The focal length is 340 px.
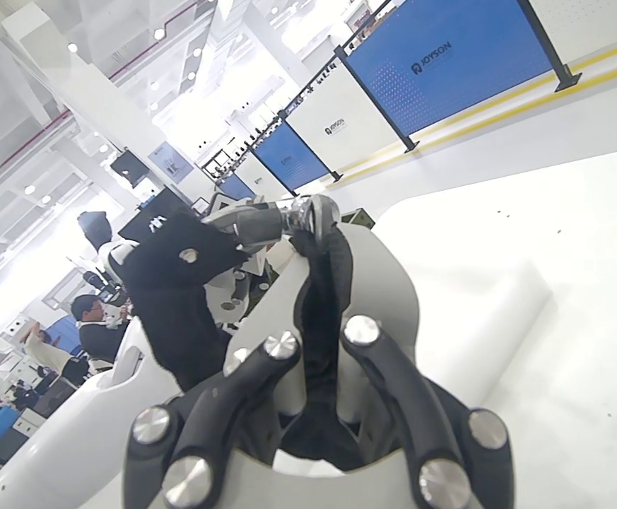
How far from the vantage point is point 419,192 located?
8.276 feet

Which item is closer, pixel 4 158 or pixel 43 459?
pixel 43 459

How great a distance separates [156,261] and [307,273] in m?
0.078

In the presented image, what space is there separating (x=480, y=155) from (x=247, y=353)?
8.397 feet

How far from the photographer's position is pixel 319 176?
15.306 feet

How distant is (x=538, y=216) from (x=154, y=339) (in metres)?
0.398

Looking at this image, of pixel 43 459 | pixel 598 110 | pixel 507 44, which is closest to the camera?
pixel 43 459

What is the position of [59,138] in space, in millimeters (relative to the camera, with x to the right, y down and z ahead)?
(-3905, -1807, 5254)

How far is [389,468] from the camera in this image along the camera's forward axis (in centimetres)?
5.9

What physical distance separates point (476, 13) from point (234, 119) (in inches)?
186.86

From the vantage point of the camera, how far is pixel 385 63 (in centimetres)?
278.3

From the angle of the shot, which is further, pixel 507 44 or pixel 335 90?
pixel 335 90

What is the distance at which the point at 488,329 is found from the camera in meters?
0.266

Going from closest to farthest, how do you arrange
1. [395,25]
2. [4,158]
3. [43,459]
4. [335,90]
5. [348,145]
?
[43,459], [395,25], [335,90], [348,145], [4,158]

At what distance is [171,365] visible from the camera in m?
0.167

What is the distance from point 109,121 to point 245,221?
549.4 centimetres

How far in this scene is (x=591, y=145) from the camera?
1.528 m

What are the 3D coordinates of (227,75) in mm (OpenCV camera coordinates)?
(-1438, -3177, 5994)

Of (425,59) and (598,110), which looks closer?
(598,110)

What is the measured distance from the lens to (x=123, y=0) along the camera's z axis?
14.789 ft

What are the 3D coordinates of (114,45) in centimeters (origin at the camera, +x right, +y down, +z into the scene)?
(-285.1, -306.1, 488.9)

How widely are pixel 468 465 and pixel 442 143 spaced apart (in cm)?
317.5

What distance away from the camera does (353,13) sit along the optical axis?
4862 mm
